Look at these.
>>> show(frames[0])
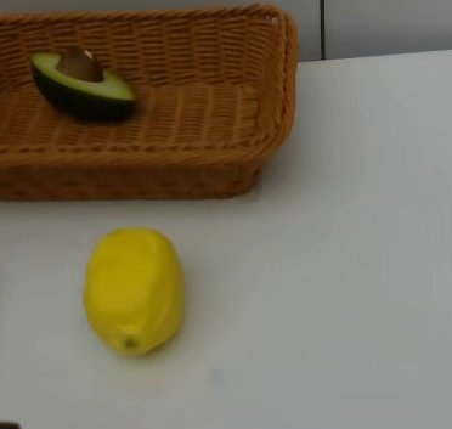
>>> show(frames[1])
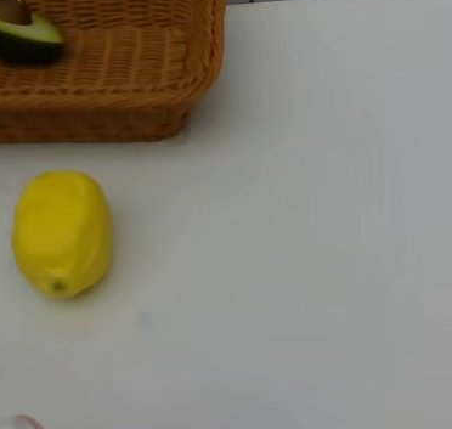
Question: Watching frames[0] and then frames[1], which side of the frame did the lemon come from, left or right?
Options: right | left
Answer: right

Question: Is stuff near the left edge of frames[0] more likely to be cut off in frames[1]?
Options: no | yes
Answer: yes

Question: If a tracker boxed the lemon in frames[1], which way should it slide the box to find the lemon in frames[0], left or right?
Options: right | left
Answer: right

